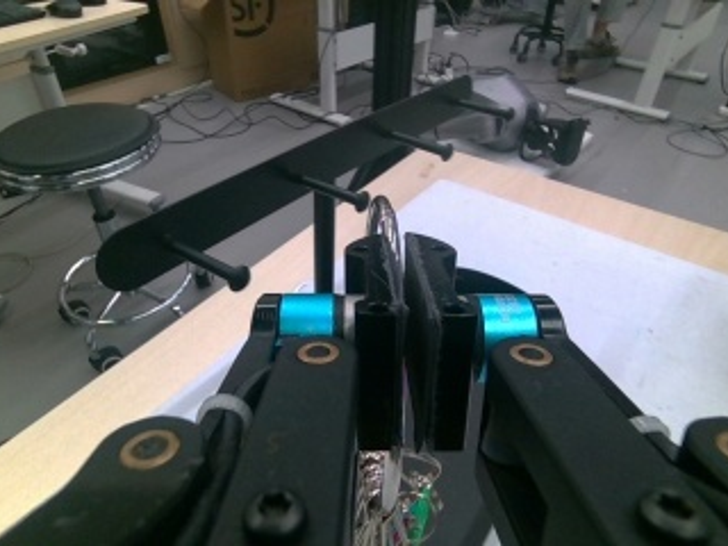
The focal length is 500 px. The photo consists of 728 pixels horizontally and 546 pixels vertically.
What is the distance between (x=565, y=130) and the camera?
1.806 metres

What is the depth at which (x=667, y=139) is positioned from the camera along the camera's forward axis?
86.30 inches

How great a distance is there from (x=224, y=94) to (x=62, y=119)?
63.96 inches

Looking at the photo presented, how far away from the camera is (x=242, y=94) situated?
2.412m

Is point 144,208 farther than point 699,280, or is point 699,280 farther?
point 144,208

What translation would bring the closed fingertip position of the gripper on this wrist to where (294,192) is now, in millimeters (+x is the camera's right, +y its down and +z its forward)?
(-39, -44, 110)

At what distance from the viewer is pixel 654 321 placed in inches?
16.26

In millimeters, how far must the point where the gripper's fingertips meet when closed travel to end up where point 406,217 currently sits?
421

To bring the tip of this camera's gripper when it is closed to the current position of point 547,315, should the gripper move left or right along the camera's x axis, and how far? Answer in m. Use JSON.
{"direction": "right", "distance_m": 0.025}

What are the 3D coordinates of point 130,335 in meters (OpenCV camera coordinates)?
(-0.584, 0.156, 1.219)

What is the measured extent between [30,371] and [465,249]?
44.38 inches

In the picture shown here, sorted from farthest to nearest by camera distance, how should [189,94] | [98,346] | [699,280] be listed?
[189,94] → [98,346] → [699,280]

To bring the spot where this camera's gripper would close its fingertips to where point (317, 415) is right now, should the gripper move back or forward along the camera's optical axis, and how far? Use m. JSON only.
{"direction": "back", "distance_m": 0.053}

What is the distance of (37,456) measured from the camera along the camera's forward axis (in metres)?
0.317

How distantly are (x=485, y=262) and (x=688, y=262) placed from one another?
193mm

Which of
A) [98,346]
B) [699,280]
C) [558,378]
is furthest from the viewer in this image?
[98,346]

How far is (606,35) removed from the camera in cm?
302.4

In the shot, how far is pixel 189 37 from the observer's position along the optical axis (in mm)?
2443

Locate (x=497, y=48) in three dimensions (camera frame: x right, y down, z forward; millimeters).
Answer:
(837, -1415, 3122)

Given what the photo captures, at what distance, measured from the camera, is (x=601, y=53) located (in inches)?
117.58

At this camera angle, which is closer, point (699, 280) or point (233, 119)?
point (699, 280)

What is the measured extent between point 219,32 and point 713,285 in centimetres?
234.7

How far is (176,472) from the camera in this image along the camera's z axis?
0.054m

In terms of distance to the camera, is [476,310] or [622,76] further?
[622,76]

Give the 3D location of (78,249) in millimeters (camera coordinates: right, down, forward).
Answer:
(-880, -74, 1494)

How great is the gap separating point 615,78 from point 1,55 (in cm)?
289.7

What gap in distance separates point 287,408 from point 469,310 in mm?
36
